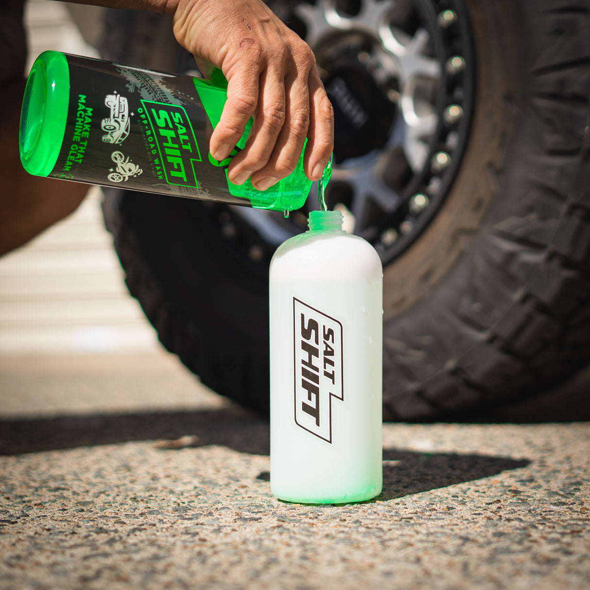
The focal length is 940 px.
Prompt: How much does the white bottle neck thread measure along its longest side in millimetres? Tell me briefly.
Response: It's 26 mm long.

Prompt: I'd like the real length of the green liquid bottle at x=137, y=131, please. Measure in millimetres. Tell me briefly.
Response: Maybe 225 mm.

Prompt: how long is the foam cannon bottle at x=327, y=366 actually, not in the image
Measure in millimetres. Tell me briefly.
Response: 215 mm end to end.

